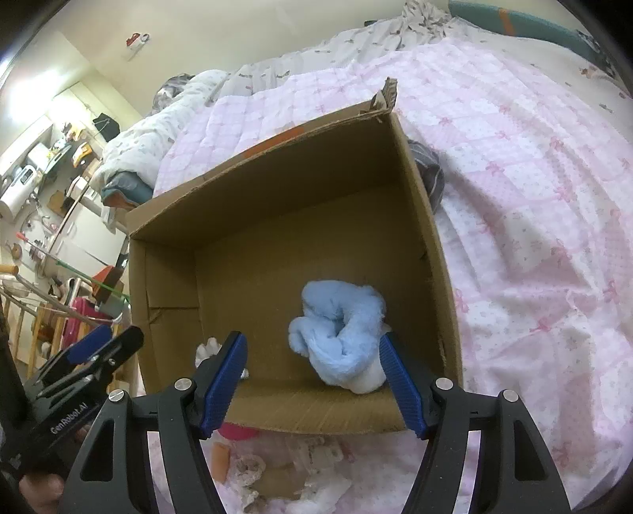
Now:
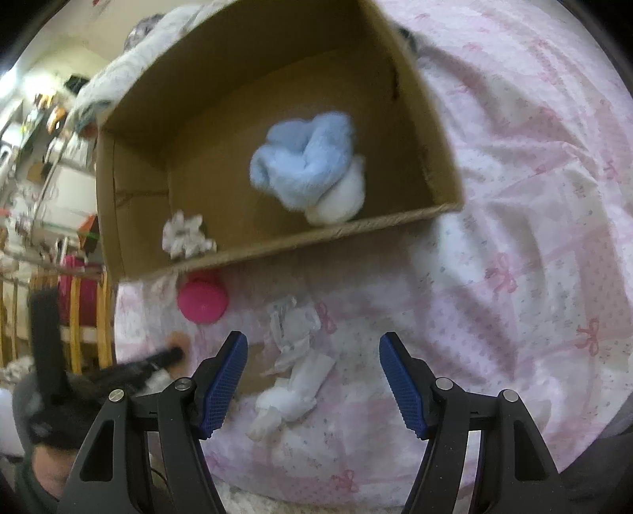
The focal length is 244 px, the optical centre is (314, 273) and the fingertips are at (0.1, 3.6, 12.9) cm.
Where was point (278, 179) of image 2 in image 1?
[318, 362]
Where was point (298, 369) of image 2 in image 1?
[323, 488]
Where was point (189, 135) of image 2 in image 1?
[221, 258]
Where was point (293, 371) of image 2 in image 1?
[319, 489]
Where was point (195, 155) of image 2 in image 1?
[228, 283]
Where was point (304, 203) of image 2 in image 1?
[339, 382]
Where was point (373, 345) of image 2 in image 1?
[384, 472]
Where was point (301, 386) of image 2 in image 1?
[325, 500]
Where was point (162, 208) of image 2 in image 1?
[193, 324]
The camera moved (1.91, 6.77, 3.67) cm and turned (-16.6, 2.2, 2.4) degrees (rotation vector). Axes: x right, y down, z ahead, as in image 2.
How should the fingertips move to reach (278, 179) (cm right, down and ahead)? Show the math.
Same point in image 1: (318, 362)
Lens distortion: too large to triangulate
Estimated depth ≈ 13.5 cm
Right of the camera ≈ -2.1 cm
Down from the camera ≈ -5.6 cm
From the fingertips = (right, down, depth) − fingertips = (-2.1, -5.6, 13.5) − (0.1, 3.6, 12.9) = (-2.2, -9.2, 0.6) cm
Between the fingers? no
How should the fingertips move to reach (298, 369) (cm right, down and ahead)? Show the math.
Same point in image 1: (323, 488)
Lens distortion: too large to triangulate
Estimated depth ≈ 16.2 cm
Right of the camera ≈ -1.1 cm
Down from the camera ≈ 6.7 cm
From the fingertips = (right, down, depth) − fingertips = (-1.1, 6.7, 16.2) − (0.1, 3.6, 12.9) = (-1.2, 3.1, 3.3) cm
Between the fingers? no
